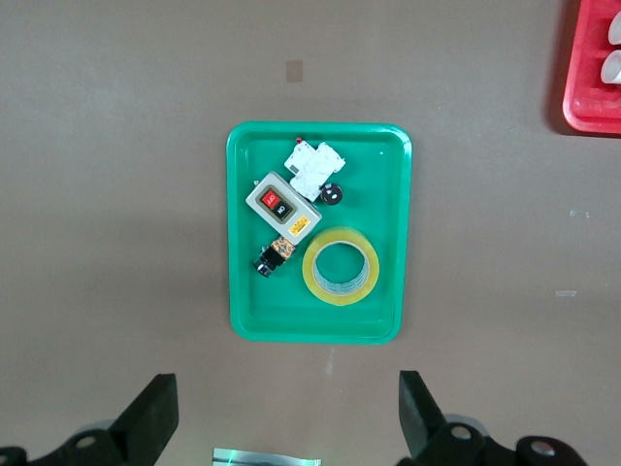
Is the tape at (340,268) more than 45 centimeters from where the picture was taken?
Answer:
yes
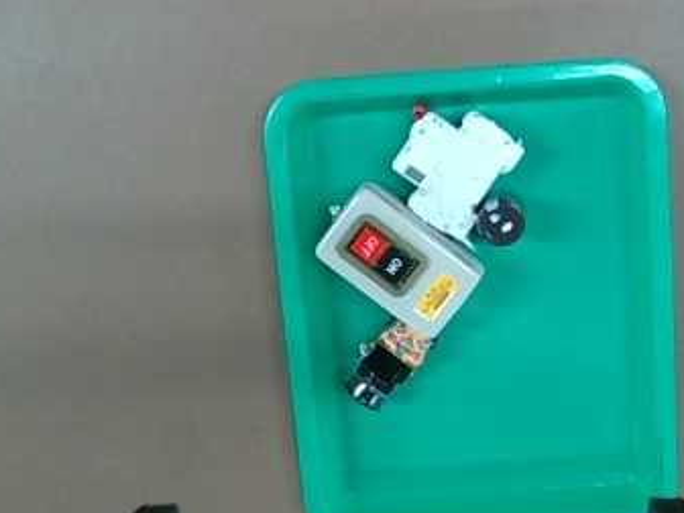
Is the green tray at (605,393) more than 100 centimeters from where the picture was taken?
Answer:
no
